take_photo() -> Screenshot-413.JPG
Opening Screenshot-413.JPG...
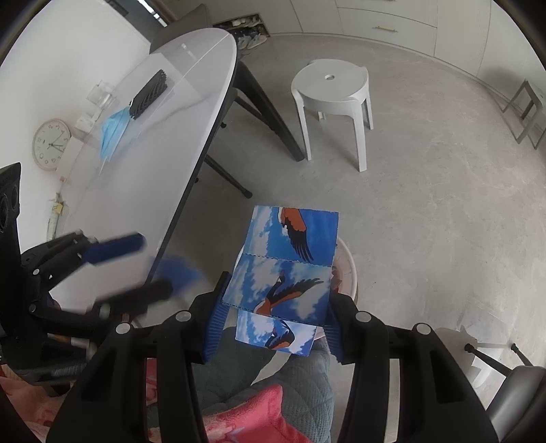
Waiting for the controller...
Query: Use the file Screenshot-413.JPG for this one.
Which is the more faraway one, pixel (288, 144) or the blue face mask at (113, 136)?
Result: pixel (288, 144)
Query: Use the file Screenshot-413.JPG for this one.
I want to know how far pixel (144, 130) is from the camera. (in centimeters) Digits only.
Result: 34.2
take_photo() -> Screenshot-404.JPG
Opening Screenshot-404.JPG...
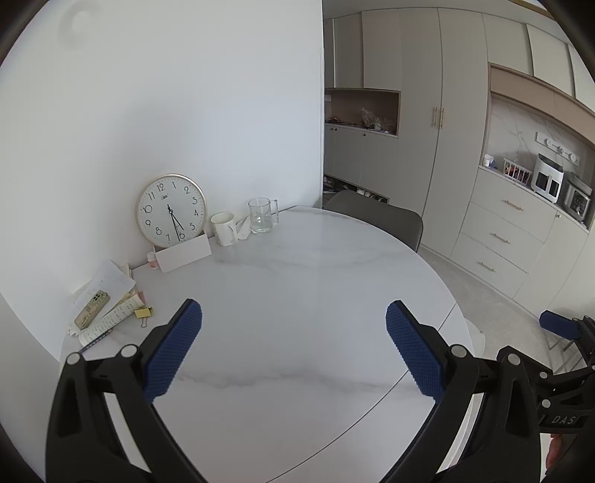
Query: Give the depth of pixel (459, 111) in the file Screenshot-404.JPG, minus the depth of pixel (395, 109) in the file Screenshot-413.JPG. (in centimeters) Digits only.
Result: 27.4
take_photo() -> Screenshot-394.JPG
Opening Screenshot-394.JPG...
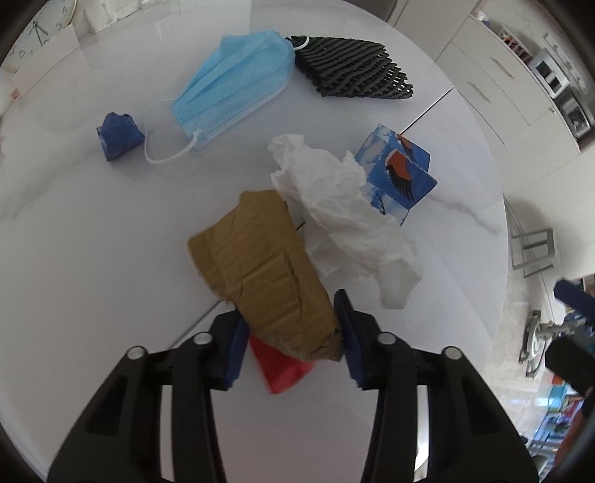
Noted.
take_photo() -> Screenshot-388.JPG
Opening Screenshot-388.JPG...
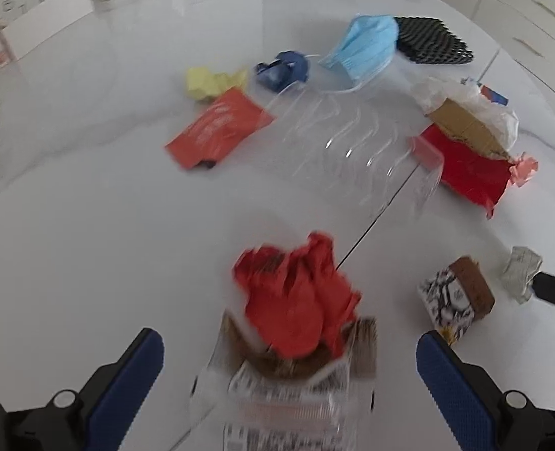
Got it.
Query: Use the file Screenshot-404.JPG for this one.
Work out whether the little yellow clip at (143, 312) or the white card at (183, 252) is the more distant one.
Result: white card
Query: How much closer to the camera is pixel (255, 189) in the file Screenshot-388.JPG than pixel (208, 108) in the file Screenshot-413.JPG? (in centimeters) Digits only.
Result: 4.9
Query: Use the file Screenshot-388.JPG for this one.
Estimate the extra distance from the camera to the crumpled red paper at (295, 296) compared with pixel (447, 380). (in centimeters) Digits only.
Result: 7.3
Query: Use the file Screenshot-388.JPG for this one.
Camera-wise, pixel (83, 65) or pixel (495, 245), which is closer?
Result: pixel (495, 245)
